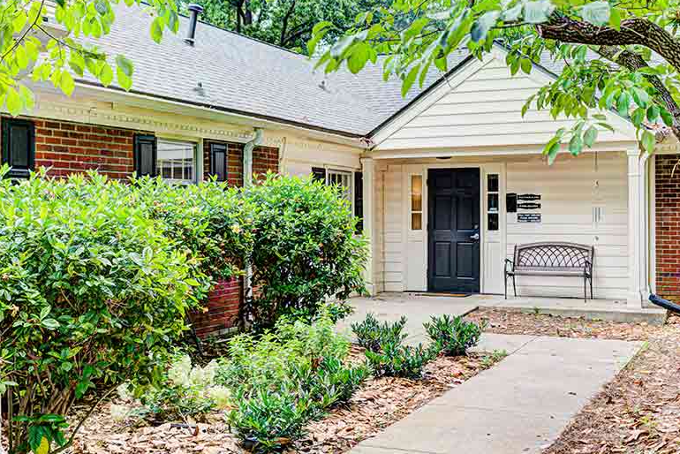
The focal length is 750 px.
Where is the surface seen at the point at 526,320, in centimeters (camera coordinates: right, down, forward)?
(266, 133, 1053)

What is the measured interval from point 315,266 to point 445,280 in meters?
5.52

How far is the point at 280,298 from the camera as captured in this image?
832 cm

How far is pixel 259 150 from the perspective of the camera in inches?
401

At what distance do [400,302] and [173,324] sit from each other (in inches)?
314

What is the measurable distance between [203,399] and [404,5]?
11.1ft

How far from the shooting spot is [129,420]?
540 centimetres

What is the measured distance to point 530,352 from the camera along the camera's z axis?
8.11 m

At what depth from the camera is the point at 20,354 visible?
149 inches

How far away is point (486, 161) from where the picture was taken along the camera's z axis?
13.1 m

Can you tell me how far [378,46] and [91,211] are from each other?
2.43m

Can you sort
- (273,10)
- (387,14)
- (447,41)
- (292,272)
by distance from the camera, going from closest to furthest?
(447,41), (387,14), (292,272), (273,10)

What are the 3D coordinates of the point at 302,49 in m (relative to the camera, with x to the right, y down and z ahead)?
(-1.32, -6.29, 26.44)

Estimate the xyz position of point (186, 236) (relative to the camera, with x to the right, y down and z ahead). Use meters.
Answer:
(-1.40, 0.08, 6.88)

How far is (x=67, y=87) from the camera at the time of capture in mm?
3664

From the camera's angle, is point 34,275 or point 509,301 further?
point 509,301

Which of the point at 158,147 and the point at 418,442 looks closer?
the point at 418,442

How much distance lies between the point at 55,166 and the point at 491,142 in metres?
6.92

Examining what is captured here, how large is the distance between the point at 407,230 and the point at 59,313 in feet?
32.9

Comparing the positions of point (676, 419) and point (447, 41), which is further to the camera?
point (676, 419)

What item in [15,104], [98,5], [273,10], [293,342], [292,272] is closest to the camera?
[98,5]

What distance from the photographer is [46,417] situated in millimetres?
3858

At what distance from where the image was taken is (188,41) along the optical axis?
11563 mm
